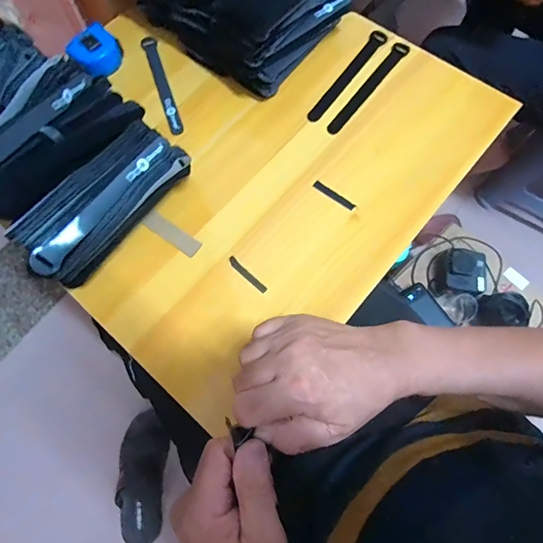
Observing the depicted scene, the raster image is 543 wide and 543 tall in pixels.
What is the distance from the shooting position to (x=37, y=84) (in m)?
0.419

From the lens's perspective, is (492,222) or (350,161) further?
(492,222)

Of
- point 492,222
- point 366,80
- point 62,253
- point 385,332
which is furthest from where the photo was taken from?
point 492,222

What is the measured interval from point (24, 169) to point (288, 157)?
31.5 cm

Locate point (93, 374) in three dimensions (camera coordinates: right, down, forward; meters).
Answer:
(-0.471, 0.272, 0.997)

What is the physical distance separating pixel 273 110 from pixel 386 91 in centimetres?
18.0

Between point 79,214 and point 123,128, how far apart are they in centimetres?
11.8

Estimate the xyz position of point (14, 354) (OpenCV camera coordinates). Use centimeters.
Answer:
(-64.1, 20.8, 93.8)

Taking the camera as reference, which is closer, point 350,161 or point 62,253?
point 62,253

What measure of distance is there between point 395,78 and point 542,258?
766 mm

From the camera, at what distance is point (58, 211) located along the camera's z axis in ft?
1.314

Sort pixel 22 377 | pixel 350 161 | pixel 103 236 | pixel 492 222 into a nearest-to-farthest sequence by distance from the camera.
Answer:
1. pixel 103 236
2. pixel 350 161
3. pixel 22 377
4. pixel 492 222

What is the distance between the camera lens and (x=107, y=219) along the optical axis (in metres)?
0.426

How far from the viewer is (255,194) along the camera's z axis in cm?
50.9

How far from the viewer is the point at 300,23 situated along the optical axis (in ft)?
1.708

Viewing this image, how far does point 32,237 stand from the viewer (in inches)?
15.11

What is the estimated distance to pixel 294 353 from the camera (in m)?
0.259

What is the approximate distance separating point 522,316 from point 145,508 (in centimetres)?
82.7

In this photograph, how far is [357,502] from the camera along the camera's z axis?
0.350 m

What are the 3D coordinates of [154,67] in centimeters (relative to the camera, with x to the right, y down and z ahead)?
(-17.6, -30.7, 56.7)

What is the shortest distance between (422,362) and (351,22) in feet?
1.845

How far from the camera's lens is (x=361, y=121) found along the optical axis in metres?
0.537

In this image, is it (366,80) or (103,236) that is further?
(366,80)
